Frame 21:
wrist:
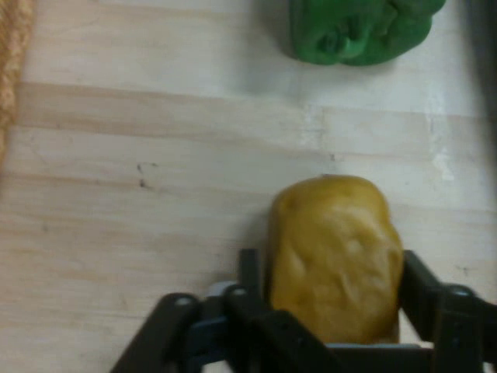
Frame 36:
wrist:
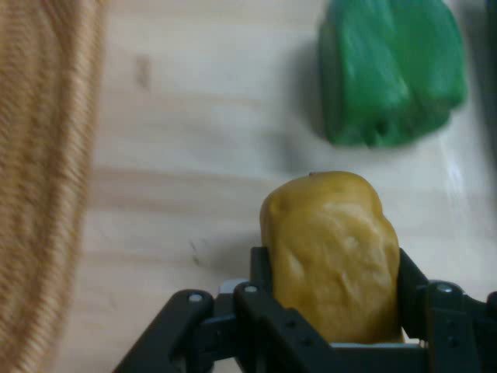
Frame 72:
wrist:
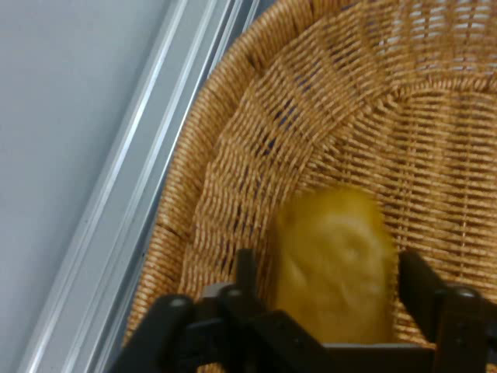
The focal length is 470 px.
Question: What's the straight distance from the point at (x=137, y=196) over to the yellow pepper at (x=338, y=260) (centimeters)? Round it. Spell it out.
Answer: Sixteen centimetres.

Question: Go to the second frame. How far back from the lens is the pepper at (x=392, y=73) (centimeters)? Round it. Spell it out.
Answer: Twenty-two centimetres.

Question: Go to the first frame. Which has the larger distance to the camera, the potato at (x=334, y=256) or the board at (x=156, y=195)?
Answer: The board.

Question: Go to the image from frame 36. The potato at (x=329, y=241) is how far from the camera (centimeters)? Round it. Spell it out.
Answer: Sixteen centimetres.

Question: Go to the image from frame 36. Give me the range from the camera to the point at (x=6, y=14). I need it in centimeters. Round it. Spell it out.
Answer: Twenty-seven centimetres.

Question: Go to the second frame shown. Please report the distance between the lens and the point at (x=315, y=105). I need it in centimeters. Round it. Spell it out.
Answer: Twenty-seven centimetres.

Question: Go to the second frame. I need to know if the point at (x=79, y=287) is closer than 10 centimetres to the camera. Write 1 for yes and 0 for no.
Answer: 0

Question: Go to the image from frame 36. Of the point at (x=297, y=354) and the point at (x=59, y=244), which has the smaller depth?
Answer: The point at (x=297, y=354).

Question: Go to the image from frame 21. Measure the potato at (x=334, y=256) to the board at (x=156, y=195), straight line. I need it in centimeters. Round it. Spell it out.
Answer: Ten centimetres.

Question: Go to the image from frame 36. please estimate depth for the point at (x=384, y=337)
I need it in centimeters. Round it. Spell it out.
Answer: Fifteen centimetres.

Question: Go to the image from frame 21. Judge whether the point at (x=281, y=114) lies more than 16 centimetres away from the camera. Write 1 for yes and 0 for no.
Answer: 1

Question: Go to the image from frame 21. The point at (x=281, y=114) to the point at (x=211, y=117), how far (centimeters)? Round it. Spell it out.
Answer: Three centimetres.

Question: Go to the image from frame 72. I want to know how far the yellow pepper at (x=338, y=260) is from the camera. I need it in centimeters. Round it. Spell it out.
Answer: Eighteen centimetres.

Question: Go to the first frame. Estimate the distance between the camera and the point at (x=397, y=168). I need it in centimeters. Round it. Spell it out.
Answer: Twenty-three centimetres.

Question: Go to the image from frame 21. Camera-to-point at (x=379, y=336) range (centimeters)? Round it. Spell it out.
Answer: Fifteen centimetres.

